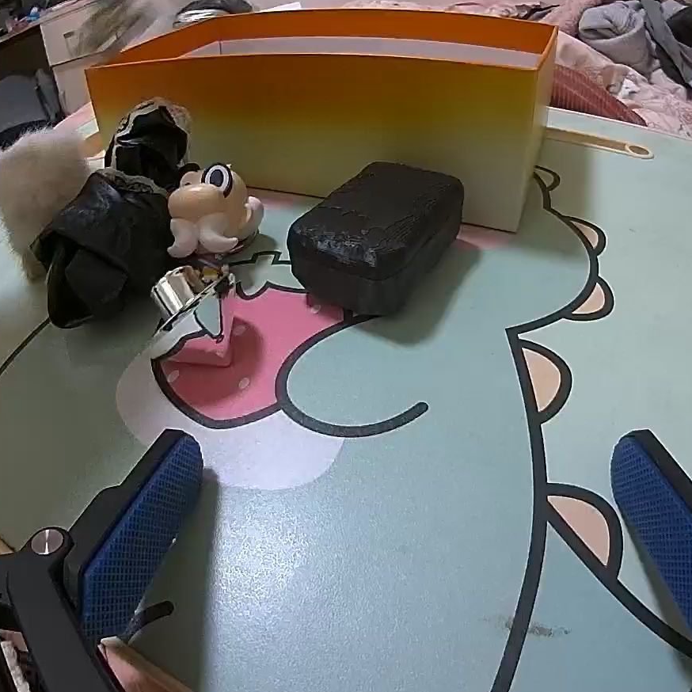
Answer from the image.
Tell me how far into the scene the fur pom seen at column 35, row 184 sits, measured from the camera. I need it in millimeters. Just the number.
142
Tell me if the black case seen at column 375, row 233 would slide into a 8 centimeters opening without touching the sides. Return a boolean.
true
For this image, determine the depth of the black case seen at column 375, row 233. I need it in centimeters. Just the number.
14.2
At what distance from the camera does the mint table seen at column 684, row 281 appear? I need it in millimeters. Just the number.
167
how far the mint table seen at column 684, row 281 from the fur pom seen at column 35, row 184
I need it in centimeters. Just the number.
25.3
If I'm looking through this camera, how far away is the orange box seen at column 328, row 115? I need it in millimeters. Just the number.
176
